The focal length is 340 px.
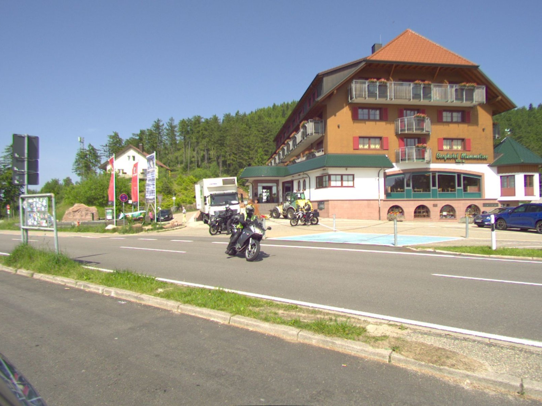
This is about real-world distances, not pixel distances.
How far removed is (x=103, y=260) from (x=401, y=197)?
30.2 metres

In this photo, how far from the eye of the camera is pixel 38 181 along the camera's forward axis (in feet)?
30.2

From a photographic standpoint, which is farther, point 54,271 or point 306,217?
point 306,217

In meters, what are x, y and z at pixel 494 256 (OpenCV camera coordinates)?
(6.41, 1.50, 9.60)

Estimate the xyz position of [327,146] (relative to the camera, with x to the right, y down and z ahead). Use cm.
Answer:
(556, -539, 3323)

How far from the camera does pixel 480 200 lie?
116 feet

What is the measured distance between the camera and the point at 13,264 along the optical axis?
28.5 ft

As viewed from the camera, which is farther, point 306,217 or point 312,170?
point 312,170

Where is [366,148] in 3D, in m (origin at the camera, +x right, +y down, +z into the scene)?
(9.72, -5.38, 34.25)

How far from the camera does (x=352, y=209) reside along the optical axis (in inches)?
1260

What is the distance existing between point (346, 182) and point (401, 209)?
6.86 metres

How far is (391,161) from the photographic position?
3387cm

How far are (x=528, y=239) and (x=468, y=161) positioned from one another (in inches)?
897

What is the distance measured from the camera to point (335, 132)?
3333 cm

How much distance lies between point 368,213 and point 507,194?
1595 cm

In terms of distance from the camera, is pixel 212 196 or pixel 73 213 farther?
pixel 73 213

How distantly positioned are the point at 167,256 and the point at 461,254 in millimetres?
9203

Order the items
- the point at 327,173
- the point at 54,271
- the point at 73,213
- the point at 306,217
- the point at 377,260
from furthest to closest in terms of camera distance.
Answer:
the point at 73,213
the point at 327,173
the point at 306,217
the point at 377,260
the point at 54,271

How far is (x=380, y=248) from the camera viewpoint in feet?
40.8

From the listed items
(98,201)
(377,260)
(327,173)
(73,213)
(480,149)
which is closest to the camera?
(377,260)

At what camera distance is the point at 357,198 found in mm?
32035

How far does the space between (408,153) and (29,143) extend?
3132 cm

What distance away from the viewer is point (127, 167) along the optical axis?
229ft
